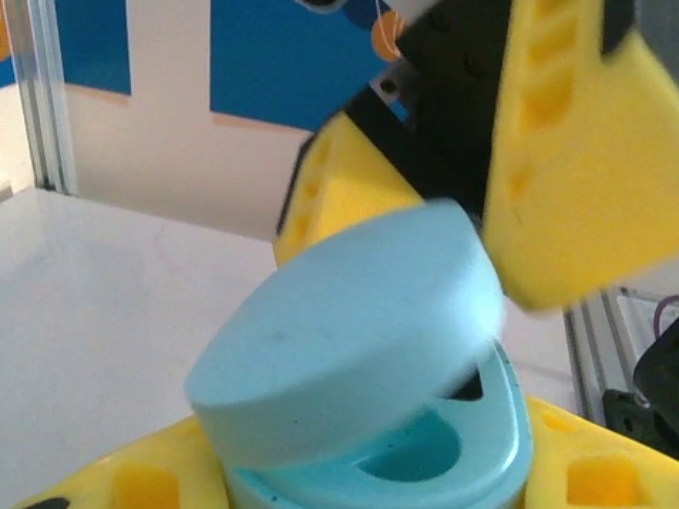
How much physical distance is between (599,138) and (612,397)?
0.516 metres

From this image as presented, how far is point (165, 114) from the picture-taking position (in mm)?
746

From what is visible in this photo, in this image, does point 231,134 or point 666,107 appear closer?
point 666,107

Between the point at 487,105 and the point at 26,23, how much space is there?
742 mm

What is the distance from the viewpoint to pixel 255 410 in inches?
2.46

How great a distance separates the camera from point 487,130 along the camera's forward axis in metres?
0.156

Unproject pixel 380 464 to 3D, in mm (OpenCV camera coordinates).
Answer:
(5, 26, 71)

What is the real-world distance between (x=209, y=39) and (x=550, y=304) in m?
0.683

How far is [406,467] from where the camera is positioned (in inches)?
2.83

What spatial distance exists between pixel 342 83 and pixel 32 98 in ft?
1.376

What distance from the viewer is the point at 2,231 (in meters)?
0.672

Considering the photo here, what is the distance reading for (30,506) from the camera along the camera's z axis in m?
0.065

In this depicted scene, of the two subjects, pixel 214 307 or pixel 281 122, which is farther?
pixel 281 122

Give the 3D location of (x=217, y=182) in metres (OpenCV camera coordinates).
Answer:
(-0.168, -0.100, 0.778)

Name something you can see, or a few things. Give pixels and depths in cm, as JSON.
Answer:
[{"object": "charging case", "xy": [386, 491], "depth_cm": 5.9}]

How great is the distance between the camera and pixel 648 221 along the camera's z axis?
0.077 m

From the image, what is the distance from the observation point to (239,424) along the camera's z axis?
64mm
